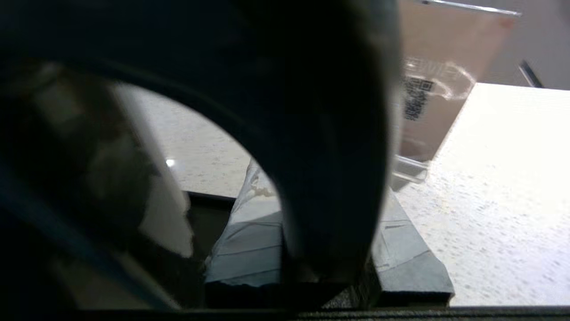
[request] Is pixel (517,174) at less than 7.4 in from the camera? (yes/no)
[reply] No
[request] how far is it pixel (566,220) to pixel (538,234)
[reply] 1.4 in
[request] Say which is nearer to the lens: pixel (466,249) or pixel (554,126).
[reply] Pixel (466,249)
